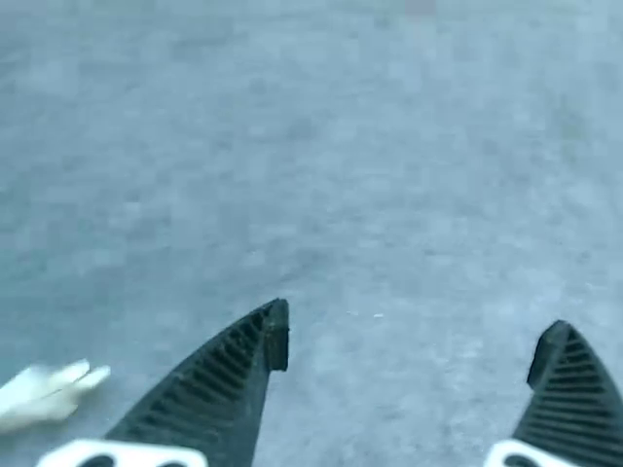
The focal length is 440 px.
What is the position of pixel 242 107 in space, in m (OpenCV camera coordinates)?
(-0.030, -0.048, 0.167)

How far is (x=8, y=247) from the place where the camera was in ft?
0.499

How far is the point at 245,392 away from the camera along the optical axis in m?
0.092

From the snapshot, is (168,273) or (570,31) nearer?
(168,273)

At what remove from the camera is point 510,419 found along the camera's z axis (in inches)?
6.93

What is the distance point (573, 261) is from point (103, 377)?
188 mm

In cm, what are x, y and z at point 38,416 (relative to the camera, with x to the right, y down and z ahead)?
(-9.8, 6.3, 15.1)

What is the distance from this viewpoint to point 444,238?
17.5 centimetres

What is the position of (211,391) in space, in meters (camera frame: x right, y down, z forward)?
(-0.023, 0.032, 0.090)

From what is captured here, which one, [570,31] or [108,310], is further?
[570,31]

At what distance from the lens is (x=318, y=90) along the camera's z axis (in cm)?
17.2

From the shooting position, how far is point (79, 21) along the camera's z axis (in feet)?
0.527

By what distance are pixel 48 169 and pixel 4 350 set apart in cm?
6.4

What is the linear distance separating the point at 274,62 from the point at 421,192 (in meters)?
0.076

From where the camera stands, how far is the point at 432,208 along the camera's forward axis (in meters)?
0.175

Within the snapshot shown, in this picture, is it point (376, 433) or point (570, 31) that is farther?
point (570, 31)

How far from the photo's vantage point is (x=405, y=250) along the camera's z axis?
172 millimetres

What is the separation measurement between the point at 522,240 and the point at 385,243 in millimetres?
58

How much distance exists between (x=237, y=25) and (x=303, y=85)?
0.110 feet

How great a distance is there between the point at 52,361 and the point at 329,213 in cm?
11.1

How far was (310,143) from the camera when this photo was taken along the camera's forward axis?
0.170 metres
